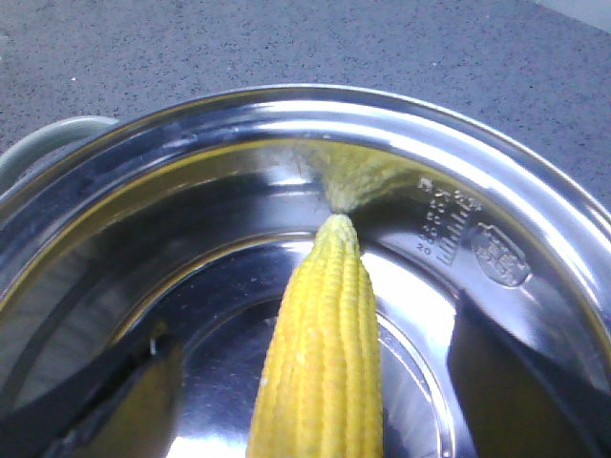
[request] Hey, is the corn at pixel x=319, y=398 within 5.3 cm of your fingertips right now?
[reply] yes
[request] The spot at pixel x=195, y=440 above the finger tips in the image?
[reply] no
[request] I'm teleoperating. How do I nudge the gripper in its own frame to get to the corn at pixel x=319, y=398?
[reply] 0.2 cm right, 2.2 cm down, 0.8 cm forward
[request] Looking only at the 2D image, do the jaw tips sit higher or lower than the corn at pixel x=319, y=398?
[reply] higher
